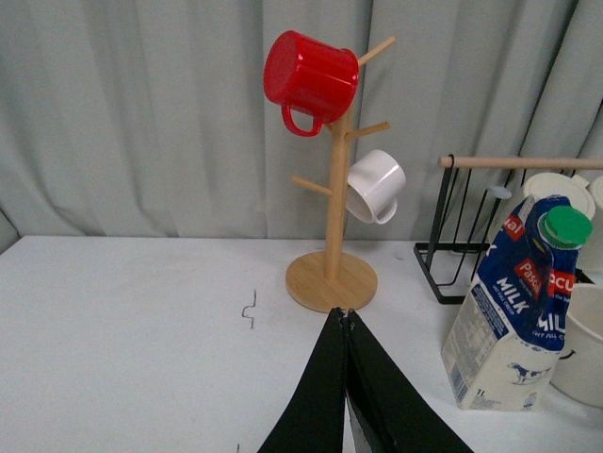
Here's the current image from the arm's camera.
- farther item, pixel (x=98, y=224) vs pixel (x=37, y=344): Pixel (x=98, y=224)
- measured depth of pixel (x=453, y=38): 17 in
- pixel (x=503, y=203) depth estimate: 18 in
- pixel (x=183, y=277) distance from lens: 21 in
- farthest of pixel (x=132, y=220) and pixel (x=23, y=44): Pixel (x=132, y=220)
